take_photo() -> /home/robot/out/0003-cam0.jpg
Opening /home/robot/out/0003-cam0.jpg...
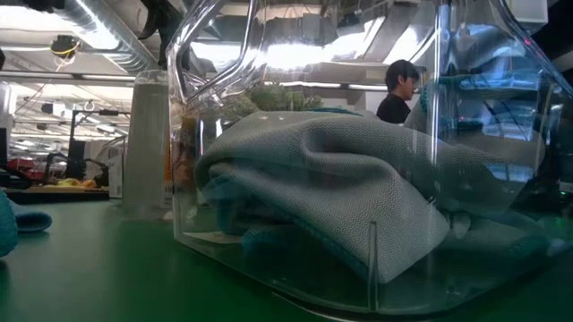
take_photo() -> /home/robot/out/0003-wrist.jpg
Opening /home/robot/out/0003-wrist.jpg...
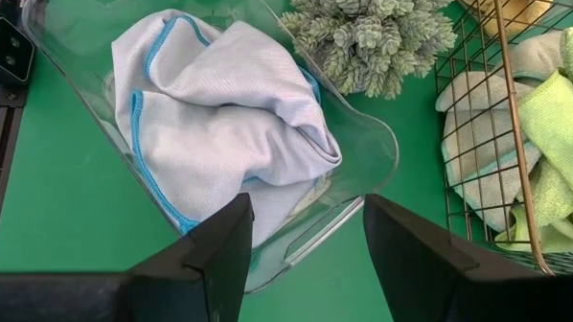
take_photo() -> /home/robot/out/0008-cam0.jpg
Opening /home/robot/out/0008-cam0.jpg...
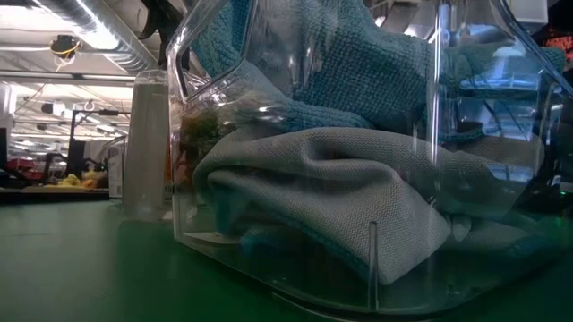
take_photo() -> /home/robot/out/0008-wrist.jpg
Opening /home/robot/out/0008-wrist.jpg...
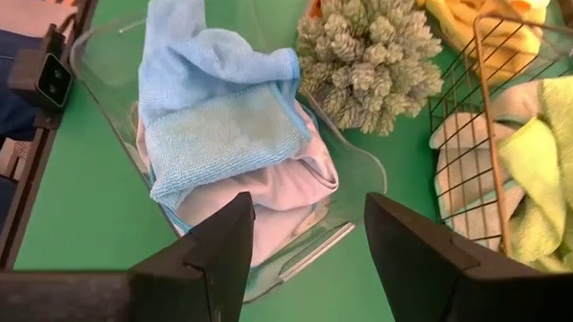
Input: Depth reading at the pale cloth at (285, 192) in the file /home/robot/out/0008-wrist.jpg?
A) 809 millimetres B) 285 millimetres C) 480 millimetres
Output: B
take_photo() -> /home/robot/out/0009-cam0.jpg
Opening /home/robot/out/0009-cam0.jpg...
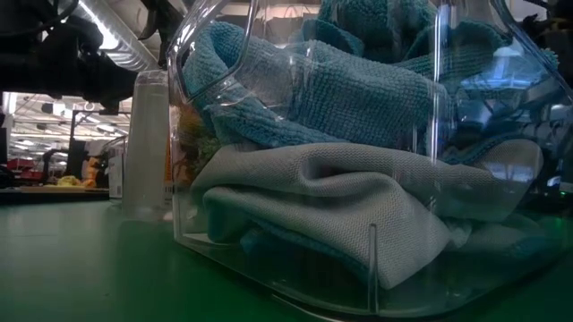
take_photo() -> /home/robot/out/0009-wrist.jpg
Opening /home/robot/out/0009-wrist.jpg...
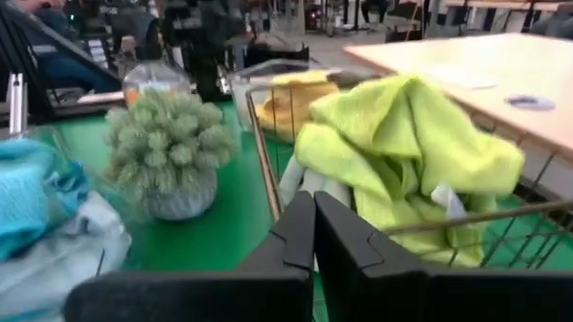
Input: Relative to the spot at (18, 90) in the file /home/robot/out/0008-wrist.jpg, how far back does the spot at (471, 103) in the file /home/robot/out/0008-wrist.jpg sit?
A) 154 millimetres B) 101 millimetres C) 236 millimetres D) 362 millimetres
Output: A
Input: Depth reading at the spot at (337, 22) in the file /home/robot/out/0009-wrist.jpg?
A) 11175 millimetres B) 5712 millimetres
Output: B
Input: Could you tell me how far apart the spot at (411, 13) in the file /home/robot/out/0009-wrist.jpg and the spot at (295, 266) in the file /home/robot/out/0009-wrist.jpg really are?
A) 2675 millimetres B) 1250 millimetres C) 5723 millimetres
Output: C
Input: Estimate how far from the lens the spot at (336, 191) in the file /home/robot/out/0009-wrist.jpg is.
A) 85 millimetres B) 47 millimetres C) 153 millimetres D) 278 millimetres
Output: D
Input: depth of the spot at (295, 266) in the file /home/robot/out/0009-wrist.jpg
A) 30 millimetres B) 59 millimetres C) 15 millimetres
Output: B
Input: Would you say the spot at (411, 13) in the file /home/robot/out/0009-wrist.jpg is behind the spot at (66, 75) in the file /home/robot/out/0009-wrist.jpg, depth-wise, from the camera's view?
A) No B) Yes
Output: B
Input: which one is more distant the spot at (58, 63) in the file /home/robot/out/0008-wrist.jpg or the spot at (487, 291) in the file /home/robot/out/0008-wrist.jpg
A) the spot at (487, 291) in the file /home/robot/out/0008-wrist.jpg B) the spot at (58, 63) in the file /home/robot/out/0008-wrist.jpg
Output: B
